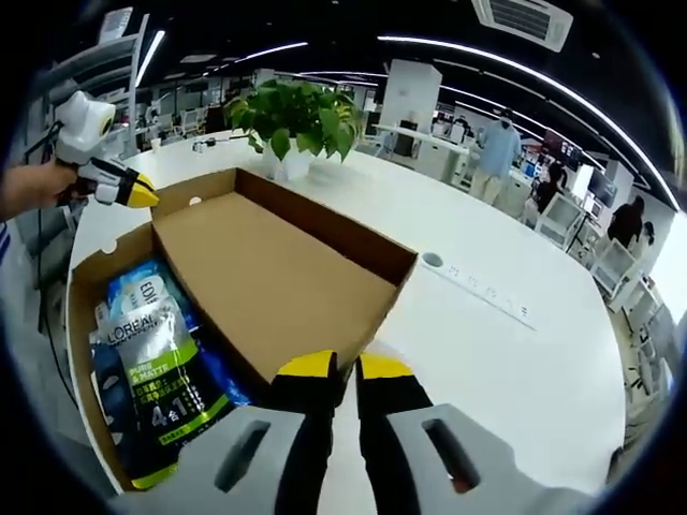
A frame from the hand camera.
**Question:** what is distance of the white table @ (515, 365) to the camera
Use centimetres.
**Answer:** 22.5 centimetres

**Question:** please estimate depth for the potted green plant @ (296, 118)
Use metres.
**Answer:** 0.455 metres

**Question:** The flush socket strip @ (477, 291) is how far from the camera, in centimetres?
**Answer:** 34.4 centimetres

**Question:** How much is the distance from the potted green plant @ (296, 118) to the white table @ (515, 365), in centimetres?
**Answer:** 63.9 centimetres

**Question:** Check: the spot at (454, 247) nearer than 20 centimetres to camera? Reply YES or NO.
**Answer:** NO

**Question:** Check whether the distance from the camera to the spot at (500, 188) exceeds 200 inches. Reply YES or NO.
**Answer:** NO

